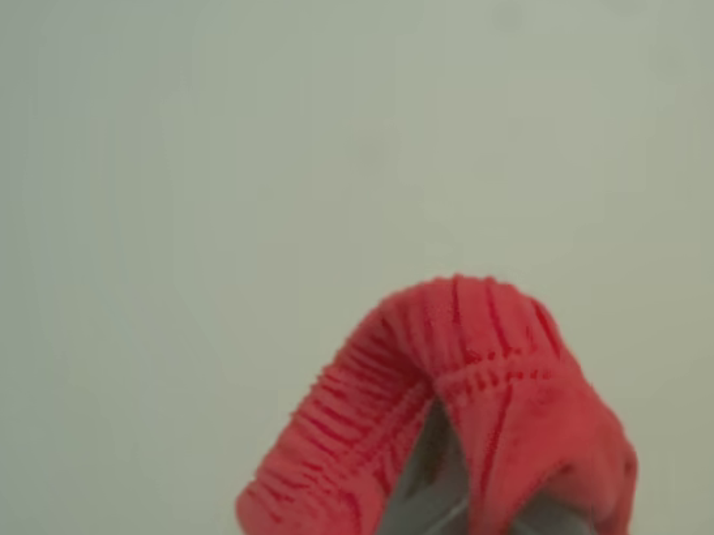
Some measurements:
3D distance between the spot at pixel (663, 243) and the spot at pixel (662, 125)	9.4 centimeters
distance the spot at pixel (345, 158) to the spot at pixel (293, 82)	6.5 centimeters
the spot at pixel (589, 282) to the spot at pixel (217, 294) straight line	29.3 centimeters
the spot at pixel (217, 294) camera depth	52.2 centimeters
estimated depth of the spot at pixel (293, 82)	52.4 centimeters
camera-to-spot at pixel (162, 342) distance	52.2 centimeters
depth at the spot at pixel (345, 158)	52.0 centimeters
